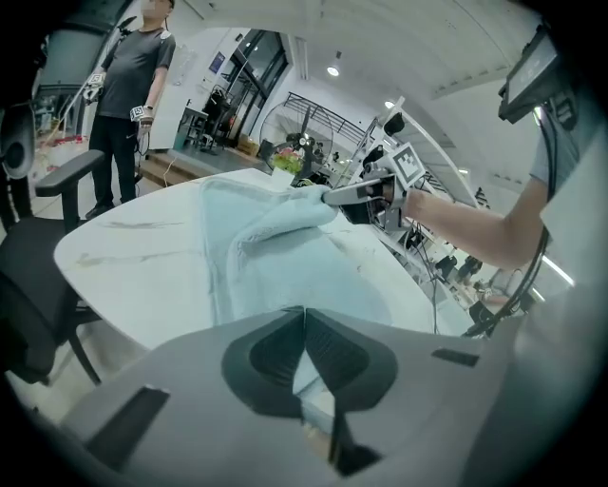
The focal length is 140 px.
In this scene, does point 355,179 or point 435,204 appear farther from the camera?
point 355,179

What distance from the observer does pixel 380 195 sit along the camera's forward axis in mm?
231

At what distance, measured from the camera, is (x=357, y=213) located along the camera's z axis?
0.285m

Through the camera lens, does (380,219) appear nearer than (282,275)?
No

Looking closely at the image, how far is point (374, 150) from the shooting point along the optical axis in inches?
43.89

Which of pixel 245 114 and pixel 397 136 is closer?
pixel 397 136

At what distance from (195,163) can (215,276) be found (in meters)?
2.662

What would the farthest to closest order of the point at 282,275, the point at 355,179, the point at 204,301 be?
the point at 355,179
the point at 282,275
the point at 204,301

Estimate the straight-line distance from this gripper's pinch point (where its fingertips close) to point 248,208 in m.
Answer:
0.191

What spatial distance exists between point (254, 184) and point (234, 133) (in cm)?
552.0

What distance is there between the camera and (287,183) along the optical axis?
497 mm

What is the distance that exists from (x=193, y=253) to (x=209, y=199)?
0.373 feet

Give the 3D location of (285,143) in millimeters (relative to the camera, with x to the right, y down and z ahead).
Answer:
(-173, -914, 1194)

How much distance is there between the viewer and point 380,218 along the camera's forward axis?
0.251 m

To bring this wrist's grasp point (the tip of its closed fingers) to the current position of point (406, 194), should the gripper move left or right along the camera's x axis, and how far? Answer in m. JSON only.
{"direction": "right", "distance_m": 0.164}

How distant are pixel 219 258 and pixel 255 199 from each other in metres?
0.163

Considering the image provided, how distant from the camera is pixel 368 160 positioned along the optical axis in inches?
46.31

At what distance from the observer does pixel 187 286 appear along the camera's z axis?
95 millimetres

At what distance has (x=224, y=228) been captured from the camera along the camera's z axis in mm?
169

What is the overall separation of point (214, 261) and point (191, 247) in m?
0.029

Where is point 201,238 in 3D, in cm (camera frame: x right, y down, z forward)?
(-11.5, -0.2, 14.2)

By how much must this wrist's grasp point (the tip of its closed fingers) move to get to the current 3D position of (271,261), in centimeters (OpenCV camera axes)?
(-4.5, -3.0, 4.9)

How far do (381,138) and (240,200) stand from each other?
4.916 feet

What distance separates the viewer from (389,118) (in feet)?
3.271

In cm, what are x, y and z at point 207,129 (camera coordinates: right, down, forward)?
(-238.6, -273.8, 262.5)

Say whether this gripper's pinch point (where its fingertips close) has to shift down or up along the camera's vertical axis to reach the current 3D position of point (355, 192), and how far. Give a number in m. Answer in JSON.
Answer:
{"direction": "up", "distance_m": 0.133}

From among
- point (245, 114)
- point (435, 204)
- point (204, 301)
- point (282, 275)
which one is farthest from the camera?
point (245, 114)
